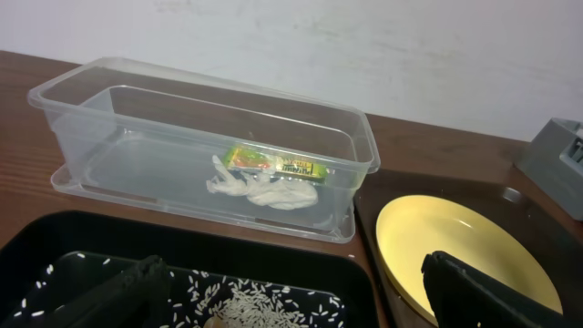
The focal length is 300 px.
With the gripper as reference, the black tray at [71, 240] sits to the left.
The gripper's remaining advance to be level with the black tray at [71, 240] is 116 mm.
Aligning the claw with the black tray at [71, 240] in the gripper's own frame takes 182 mm to the left and 90 mm down.
